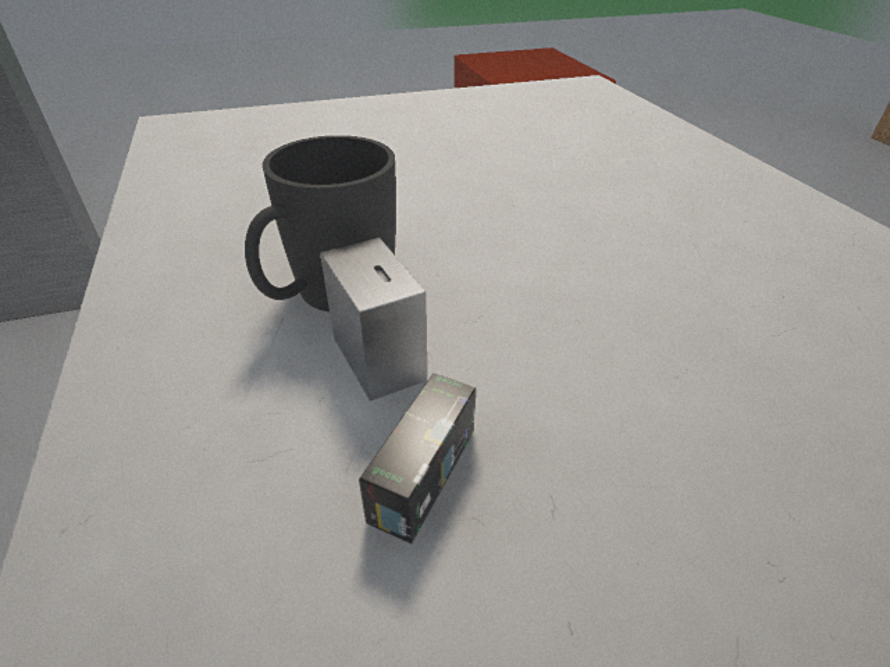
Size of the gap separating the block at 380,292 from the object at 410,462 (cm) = 3.4cm
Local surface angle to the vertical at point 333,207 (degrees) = 1°
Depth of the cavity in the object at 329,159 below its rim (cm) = 11.2cm
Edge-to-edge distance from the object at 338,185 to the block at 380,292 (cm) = 1.6cm
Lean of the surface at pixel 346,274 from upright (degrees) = 89°
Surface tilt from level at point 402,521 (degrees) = 90°
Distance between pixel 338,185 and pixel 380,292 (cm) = 9.0cm
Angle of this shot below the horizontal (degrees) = 40°
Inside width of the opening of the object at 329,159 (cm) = 8.9cm
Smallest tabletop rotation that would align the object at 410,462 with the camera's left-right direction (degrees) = 65°
